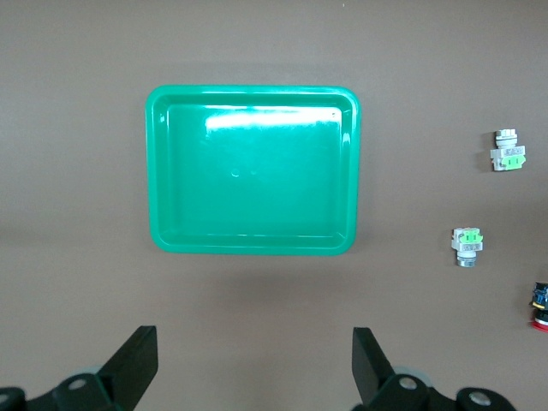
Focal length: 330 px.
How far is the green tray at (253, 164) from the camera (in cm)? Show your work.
Actual size ≈ 32.7 cm
Edges: (148, 168), (358, 171)
Apparent size = √((358 − 148)² + (171 − 168)²) = 210 px
Distance from the camera = focal length × actual size ÷ apparent size = 330 × 32.7 ÷ 210 = 51.4 cm
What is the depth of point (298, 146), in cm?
53.8
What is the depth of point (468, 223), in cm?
55.1
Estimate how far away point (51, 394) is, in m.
0.101
